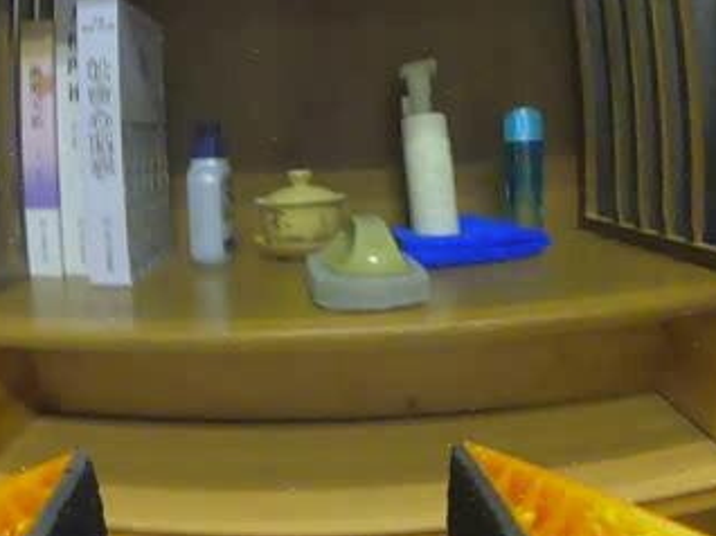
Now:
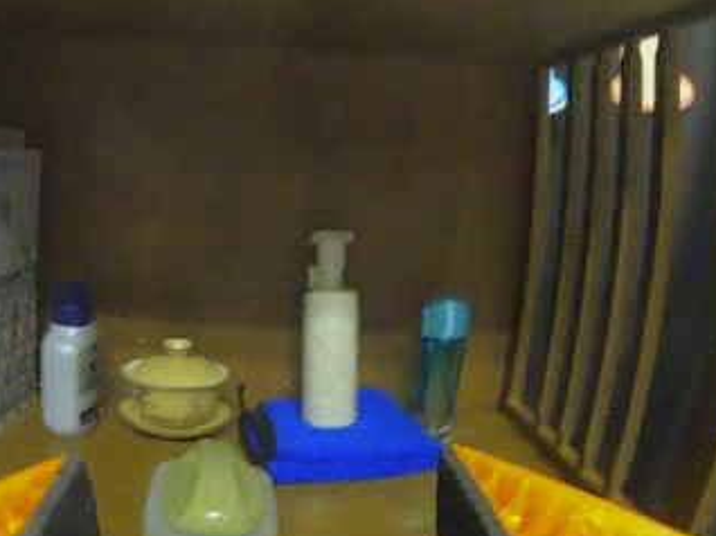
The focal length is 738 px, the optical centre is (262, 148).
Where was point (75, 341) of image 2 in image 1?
[214, 172]
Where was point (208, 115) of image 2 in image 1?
out of view
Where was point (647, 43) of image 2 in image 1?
out of view
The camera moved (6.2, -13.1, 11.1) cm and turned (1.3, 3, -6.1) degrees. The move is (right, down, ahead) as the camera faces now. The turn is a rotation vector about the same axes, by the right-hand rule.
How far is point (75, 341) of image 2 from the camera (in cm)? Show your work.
Same point in image 1: (214, 172)
Lens distortion: too large to triangulate
Estimated depth ~ 50.7 cm
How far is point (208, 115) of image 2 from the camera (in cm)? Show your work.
Same point in image 1: out of view, so can't triangulate
Estimated depth ~ 64.3 cm
